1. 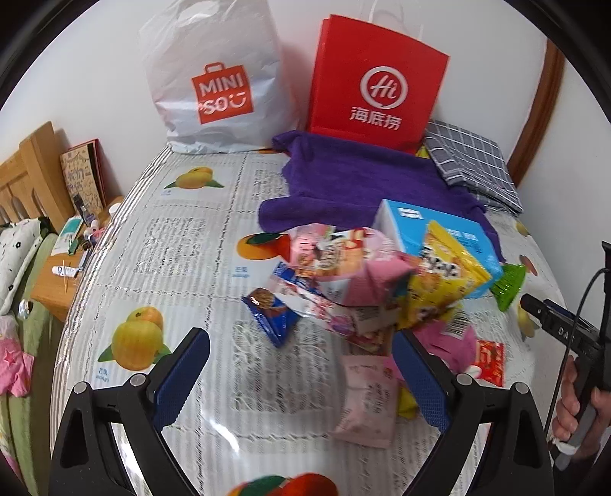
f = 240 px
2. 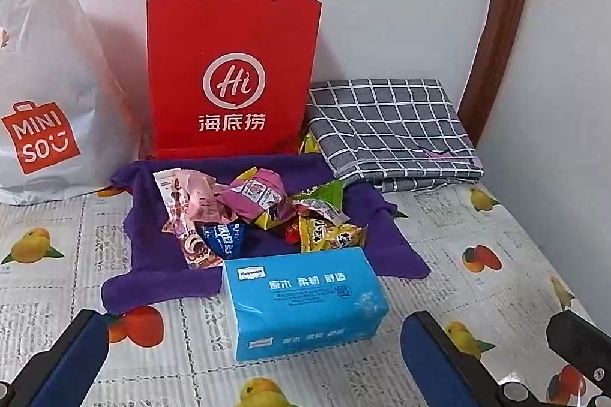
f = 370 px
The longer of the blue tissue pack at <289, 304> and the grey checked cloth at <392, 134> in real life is the grey checked cloth.
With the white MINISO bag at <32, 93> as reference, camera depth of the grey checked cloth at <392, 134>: farther.
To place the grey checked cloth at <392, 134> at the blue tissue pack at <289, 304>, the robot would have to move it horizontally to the left in the image.
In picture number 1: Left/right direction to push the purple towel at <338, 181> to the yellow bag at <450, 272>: right.
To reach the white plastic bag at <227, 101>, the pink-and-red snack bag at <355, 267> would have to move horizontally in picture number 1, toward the left.
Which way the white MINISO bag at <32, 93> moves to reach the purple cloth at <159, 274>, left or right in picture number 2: right.
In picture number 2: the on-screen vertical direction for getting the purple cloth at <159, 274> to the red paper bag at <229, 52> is up
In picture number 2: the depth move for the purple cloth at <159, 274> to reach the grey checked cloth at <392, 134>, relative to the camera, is farther
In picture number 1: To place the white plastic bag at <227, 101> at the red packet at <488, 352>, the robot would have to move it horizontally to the right in the image.
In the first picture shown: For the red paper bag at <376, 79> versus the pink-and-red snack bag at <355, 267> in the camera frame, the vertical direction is up.
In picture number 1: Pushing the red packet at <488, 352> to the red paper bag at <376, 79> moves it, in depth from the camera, farther
